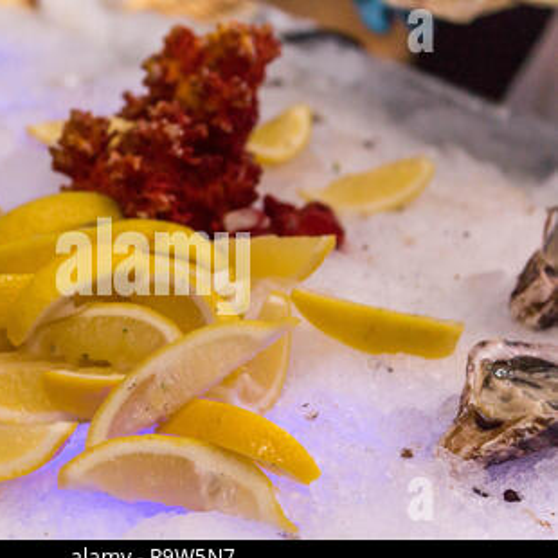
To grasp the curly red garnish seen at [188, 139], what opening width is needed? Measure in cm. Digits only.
9.8

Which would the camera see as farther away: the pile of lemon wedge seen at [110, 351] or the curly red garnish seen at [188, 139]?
curly red garnish

